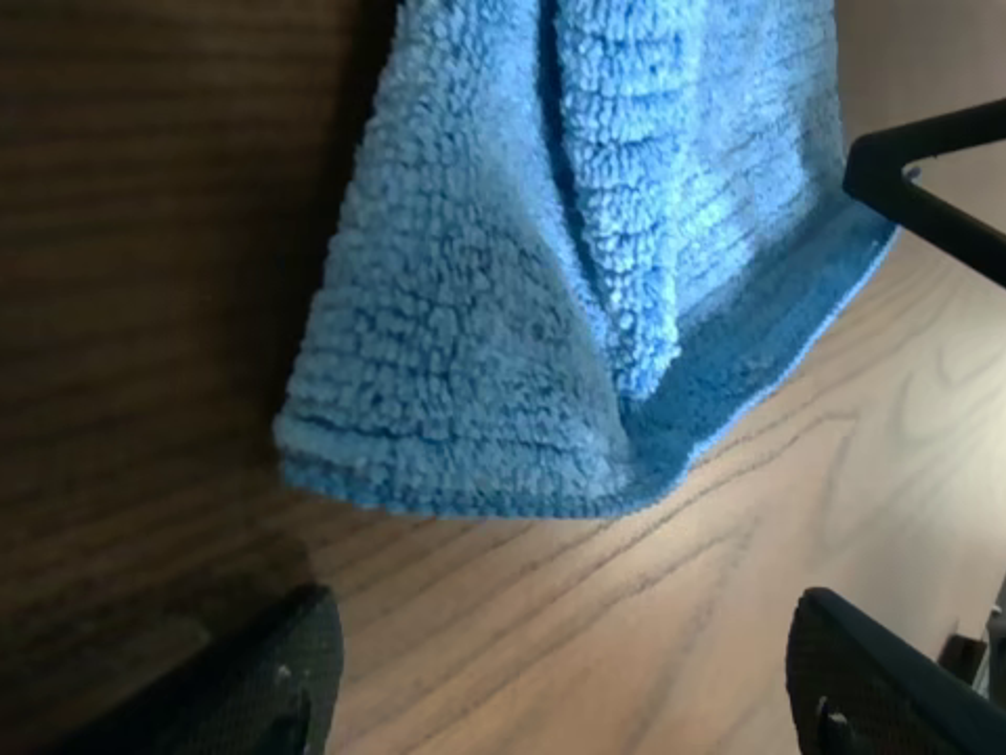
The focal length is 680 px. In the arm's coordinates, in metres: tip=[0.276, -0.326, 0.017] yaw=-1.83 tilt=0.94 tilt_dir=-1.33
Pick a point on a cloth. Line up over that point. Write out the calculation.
Cloth: pixel (606, 248)
Going straight down, the gripper lands at: (415, 570)
Error right in the image ≈ 0.017 m
Error up in the image ≈ 0.053 m
Image right, in the arm's axes = (cos(yaw), sin(yaw)) = (cos(-1.83), sin(-1.83)) = (-0.256, -0.967)
Image up, in the arm's axes = (-sin(yaw), cos(yaw)) = (0.967, -0.256)
Move = error right × image right + error up × image up = 0.017 × (-0.256, -0.967) + 0.053 × (0.967, -0.256) = (0.047, -0.030) m
Goal = tip + move = (0.276, -0.326) + (0.047, -0.030) = (0.323, -0.356) m
Distance to move = √(0.047² + (-0.030)²) = 0.056 m
Lined up to begin with (within 0.02 m)? 0.056 ≥ 0.02, so no
